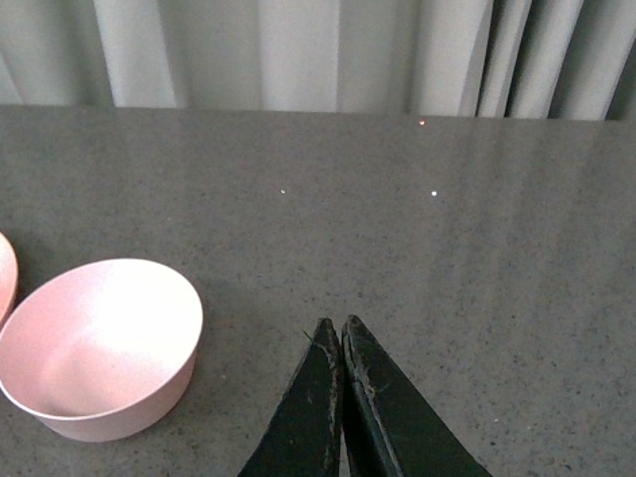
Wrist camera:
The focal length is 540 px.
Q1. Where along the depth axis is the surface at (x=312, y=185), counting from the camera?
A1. 20.9in

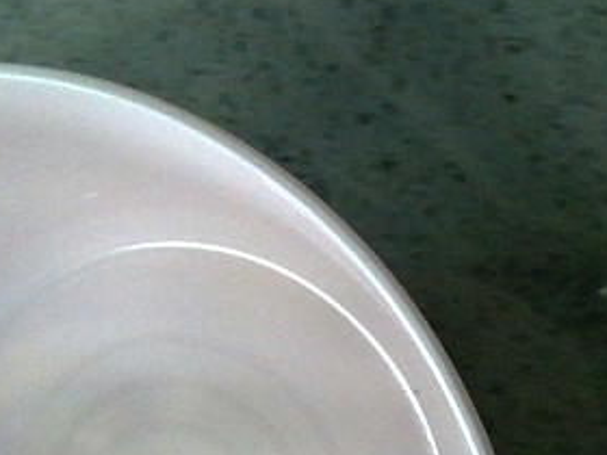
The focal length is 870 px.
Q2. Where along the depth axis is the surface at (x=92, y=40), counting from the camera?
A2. 6.8in

